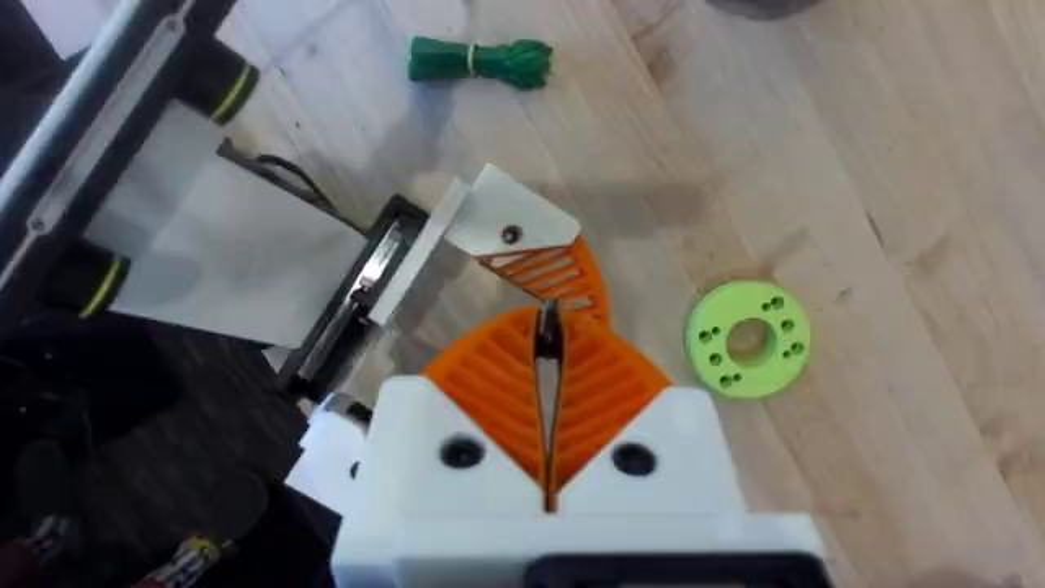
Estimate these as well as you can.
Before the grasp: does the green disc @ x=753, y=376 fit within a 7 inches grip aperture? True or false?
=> true
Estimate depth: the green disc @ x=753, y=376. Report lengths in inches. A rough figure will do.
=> 17 inches
